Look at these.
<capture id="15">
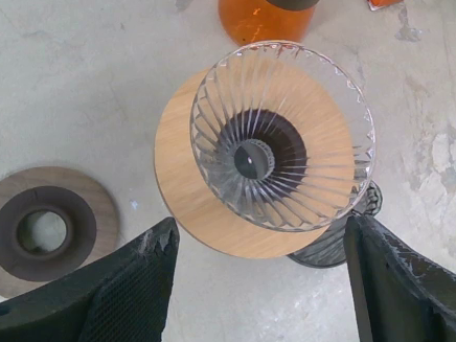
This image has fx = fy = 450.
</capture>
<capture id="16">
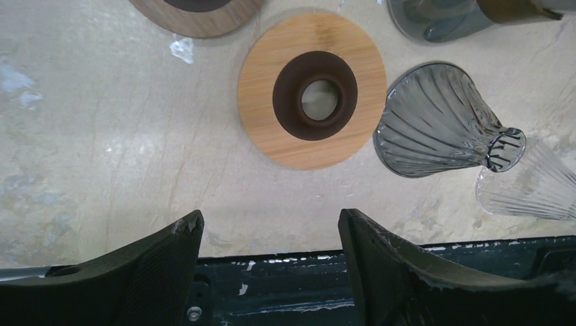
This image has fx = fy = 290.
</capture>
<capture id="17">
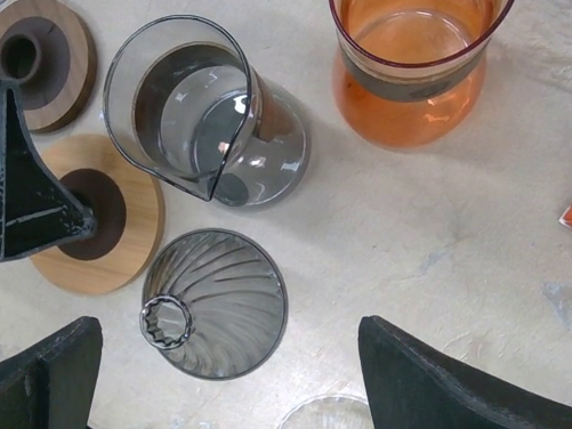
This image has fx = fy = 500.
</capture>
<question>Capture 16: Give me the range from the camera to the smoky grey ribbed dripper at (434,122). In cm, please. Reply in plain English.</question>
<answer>Around 24.6 centimeters.</answer>
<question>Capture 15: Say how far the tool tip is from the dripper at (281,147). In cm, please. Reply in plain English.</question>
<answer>Distance is 12.6 centimeters.</answer>
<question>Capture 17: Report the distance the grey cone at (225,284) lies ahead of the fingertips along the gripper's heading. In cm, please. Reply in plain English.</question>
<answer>13.2 centimeters or so.</answer>
